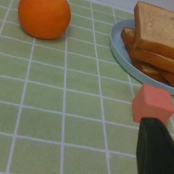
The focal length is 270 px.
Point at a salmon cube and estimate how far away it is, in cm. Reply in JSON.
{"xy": [152, 104], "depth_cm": 29.6}
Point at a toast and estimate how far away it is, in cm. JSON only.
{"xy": [171, 39], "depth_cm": 37.0}
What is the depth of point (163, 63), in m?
0.365
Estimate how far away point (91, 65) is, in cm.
37.9
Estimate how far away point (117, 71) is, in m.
0.385
